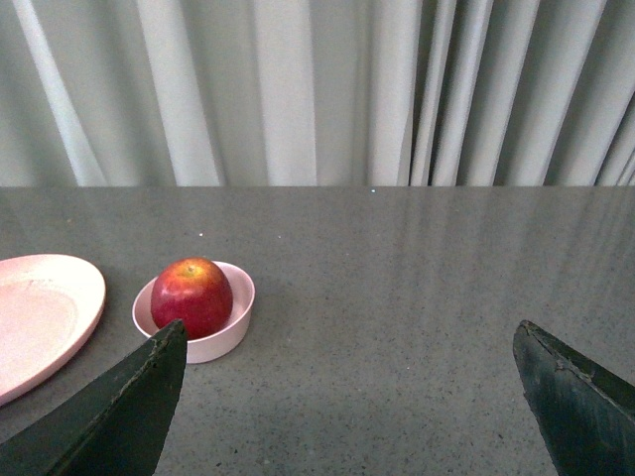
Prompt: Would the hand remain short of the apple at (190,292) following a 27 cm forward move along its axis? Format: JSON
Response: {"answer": false}

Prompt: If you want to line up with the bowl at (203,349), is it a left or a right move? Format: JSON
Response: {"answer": "left"}

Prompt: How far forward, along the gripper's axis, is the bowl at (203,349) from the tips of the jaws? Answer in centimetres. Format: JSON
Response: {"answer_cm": 19.2}

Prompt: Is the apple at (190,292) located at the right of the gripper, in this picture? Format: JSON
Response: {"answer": false}

